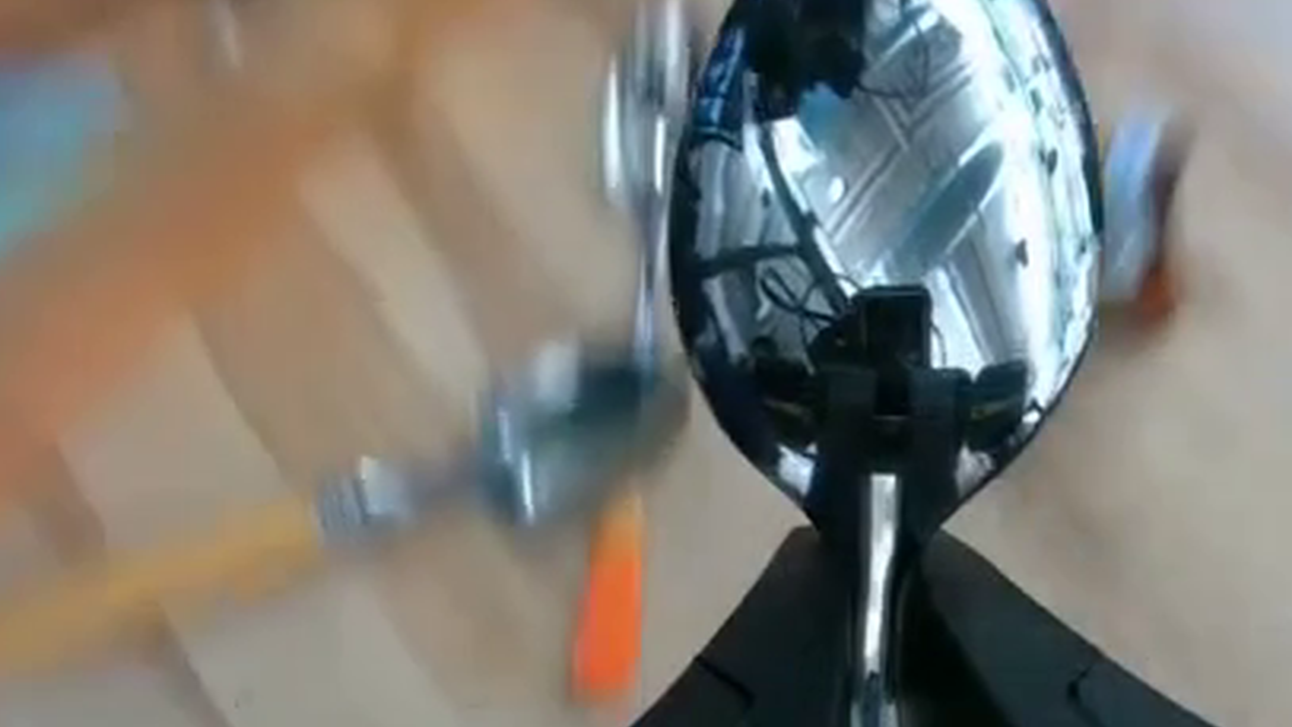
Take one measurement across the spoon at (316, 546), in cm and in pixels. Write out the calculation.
Physical size ≈ 17.1 cm
Opposite edges: (55, 668), (674, 381)
Size in the image = √((674 - 55)² + (668 - 381)²) = 682 px
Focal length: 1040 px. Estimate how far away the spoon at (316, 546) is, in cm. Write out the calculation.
Distance from the camera = focal length · physical size / size in the image = 1040 · 17.1 / 682 = 26.1 cm
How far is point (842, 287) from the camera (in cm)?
10.0
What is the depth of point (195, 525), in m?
0.262
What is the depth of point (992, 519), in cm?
25.7
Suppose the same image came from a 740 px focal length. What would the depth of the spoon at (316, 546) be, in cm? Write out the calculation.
Distance from the camera = focal length · physical size / size in the image = 740 · 17.1 / 682 = 18.6 cm
